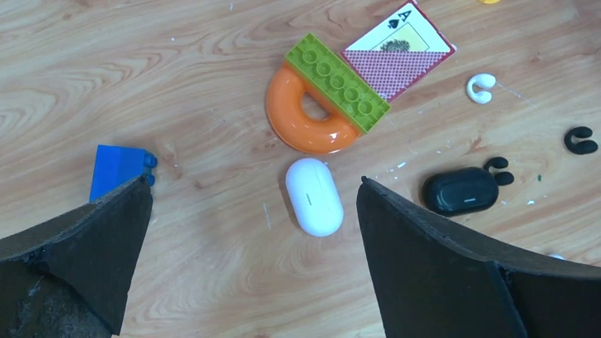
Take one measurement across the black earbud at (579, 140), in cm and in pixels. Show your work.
Real size ≈ 2.6 cm
Opposite edges: (574, 128), (585, 154)
Size in the image = √((585 - 574)² + (154 - 128)²) = 28 px
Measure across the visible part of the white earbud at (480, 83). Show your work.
Real size ≈ 2.8 cm
Opposite edges: (476, 101), (484, 73)
Size in the image = √((484 - 476)² + (101 - 73)²) = 29 px
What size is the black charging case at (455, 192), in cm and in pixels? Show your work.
Real size ≈ 6.5 cm
Opposite edges: (422, 199), (497, 184)
Size in the image = √((497 - 422)² + (199 - 184)²) = 76 px
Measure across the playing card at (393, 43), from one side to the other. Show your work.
Real size ≈ 6.2 cm
Opposite edges: (378, 24), (420, 78)
Size in the image = √((420 - 378)² + (78 - 24)²) = 68 px
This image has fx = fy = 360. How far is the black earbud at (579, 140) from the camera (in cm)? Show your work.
Depth = focal length · real size / size in the image = 360 · 2.6 / 28 = 33.4 cm
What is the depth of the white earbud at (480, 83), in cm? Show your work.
Depth = focal length · real size / size in the image = 360 · 2.8 / 29 = 34.8 cm
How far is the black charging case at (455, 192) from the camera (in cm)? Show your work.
Depth = focal length · real size / size in the image = 360 · 6.5 / 76 = 30.8 cm
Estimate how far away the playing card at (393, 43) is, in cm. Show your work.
Depth = focal length · real size / size in the image = 360 · 6.2 / 68 = 32.8 cm
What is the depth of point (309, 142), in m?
0.32
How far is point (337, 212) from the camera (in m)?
0.30
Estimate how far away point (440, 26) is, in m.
0.35
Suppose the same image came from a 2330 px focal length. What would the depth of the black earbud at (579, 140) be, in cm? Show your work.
Depth = focal length · real size / size in the image = 2330 · 2.6 / 28 = 216.4 cm
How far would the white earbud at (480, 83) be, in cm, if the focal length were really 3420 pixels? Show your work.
Depth = focal length · real size / size in the image = 3420 · 2.8 / 29 = 330.2 cm
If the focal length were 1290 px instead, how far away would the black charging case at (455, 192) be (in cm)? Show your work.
Depth = focal length · real size / size in the image = 1290 · 6.5 / 76 = 110.3 cm
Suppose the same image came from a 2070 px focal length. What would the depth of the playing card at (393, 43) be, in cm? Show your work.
Depth = focal length · real size / size in the image = 2070 · 6.2 / 68 = 188.7 cm
